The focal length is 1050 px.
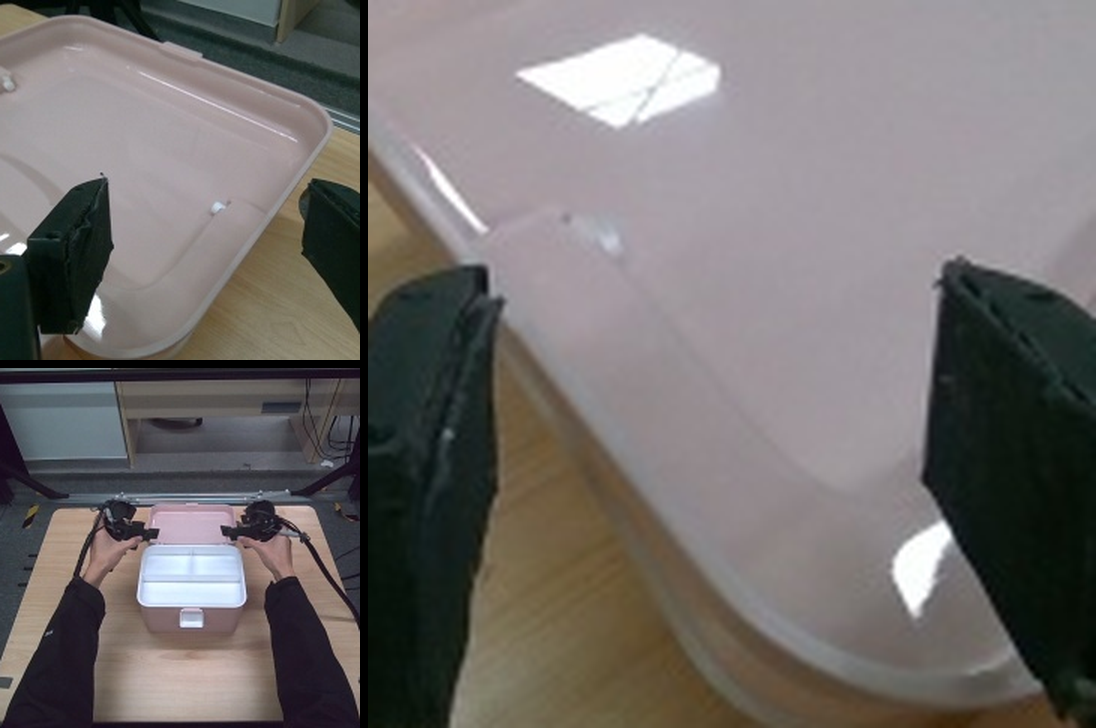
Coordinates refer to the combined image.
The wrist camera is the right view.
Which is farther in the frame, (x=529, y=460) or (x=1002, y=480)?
(x=529, y=460)

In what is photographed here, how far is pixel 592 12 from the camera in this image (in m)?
0.18

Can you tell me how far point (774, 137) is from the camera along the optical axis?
173 mm

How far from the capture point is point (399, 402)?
0.08 m

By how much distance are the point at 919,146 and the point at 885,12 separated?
3.4 cm

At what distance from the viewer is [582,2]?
0.18 metres

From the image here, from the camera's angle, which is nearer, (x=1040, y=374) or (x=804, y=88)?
(x=1040, y=374)

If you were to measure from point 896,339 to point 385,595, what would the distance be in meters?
0.09

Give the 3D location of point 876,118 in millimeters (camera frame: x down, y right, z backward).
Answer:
(-42, 24, -180)

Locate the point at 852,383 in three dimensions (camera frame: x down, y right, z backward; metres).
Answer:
(0.002, 0.015, -0.139)

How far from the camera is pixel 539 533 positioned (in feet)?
0.72

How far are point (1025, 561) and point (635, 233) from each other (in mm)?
86

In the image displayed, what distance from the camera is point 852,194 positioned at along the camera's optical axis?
16.9 cm

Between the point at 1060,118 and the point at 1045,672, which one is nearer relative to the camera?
the point at 1045,672

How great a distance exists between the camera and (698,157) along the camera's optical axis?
168mm

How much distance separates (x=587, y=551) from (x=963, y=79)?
0.392 ft

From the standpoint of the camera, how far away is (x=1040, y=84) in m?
0.19
